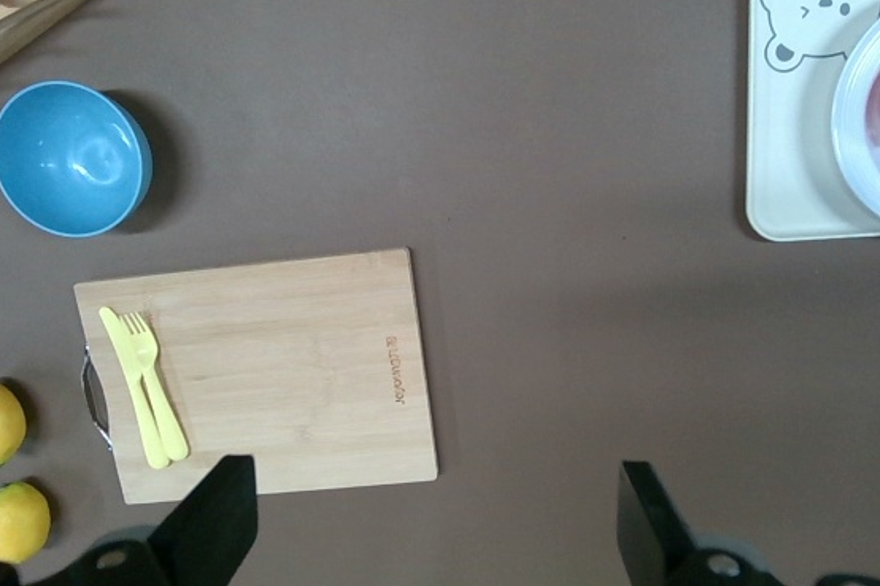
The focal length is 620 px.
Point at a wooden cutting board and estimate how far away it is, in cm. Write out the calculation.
Location: (293, 367)
Edges: (105, 397), (422, 363)
Span in pixels = sqrt((422 - 105)^2 + (397 - 363)^2) = 319 px
True span ≈ 32.3 cm
Depth = focal length * true span / span in pixels = 620 * 32.3 / 319 = 62.8 cm
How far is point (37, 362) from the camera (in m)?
0.62
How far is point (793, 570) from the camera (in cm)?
64.8
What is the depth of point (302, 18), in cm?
55.9
